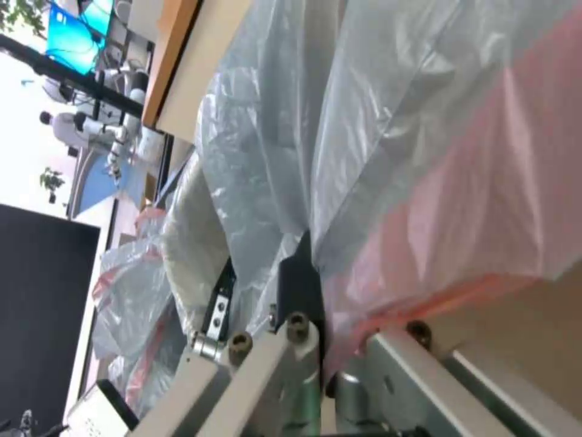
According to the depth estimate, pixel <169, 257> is 23.2 cm from the camera.
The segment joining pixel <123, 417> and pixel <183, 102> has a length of 29.5 cm.
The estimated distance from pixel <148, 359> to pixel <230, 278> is 55.6 cm.
